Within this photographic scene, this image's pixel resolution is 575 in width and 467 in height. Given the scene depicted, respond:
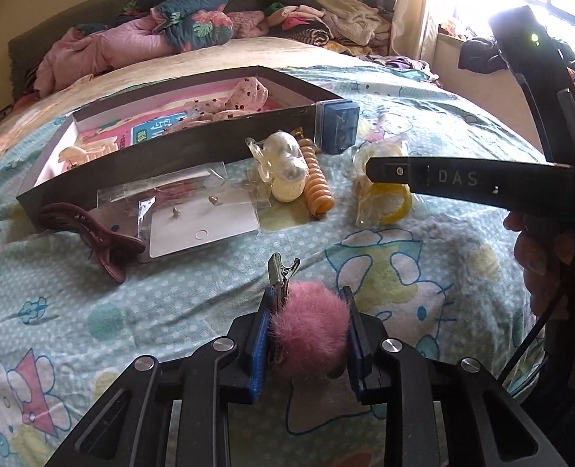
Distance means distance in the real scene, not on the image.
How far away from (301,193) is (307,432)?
0.477 ft

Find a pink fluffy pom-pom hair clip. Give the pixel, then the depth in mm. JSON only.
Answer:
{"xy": [311, 327], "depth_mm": 87}

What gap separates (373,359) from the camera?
0.073 metres

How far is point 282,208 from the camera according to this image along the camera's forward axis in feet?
0.563

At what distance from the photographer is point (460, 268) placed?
0.140 meters

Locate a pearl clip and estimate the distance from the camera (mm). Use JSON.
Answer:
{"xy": [285, 165], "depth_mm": 158}

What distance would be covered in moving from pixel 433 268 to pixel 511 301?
7.2 centimetres

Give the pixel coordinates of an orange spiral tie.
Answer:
(317, 186)

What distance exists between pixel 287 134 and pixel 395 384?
15.7 centimetres

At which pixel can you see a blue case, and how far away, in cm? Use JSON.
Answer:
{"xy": [341, 127], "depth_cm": 20.3}

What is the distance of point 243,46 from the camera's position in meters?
0.913

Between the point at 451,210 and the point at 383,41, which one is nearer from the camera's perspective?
the point at 451,210

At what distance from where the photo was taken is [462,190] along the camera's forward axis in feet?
0.298

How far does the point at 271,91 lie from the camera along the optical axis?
0.341 m

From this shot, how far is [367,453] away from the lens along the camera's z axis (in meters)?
0.081

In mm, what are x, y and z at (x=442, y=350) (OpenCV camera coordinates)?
(81, 63, 112)

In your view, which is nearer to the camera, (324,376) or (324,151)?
(324,376)

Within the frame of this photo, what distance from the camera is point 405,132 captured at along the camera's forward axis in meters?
0.255

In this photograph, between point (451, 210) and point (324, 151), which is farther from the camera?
point (324, 151)

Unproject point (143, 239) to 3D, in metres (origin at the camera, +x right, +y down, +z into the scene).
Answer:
(-0.087, 0.004, 0.142)

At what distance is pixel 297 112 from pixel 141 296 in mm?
177
